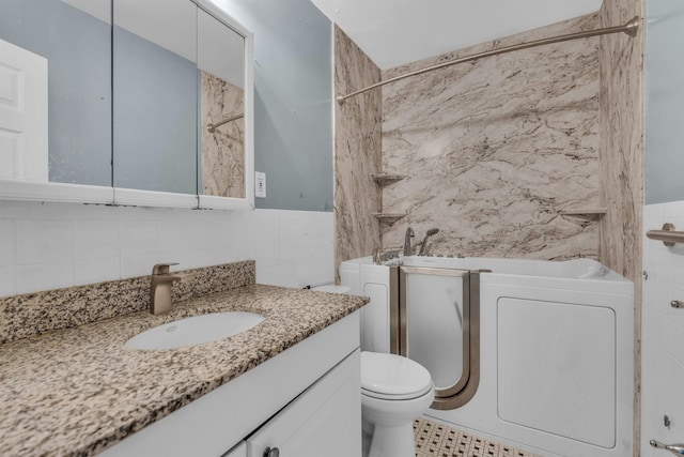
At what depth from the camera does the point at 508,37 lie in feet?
7.95

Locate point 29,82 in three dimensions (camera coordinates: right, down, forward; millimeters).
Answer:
(-773, -359, 758)

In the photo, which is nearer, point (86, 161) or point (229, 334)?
point (86, 161)

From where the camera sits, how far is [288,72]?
1.71 meters

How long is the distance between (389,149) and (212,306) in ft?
7.57

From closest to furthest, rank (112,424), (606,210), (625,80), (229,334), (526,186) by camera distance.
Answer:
(112,424)
(229,334)
(625,80)
(606,210)
(526,186)

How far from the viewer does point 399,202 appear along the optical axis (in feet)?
9.36

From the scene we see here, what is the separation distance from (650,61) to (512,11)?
119 cm

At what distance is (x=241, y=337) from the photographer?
2.41 feet

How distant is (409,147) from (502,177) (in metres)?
0.83

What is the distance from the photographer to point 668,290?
1049mm

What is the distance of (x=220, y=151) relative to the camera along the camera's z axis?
1.25 metres

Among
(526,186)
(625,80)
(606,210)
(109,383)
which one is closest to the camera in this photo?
(109,383)

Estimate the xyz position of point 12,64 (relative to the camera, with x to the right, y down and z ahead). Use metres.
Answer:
(-0.78, -0.39, 0.73)

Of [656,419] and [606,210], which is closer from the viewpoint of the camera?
[656,419]

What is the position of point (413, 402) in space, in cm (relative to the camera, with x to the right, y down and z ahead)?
(30, 73, 128)

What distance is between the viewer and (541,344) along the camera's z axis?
63.7 inches

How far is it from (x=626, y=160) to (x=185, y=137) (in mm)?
2040

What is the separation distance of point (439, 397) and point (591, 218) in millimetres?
1652

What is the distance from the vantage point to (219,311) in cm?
104

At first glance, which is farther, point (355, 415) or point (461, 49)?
point (461, 49)

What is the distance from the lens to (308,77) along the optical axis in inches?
74.0

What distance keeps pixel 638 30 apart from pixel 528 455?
2.11 m
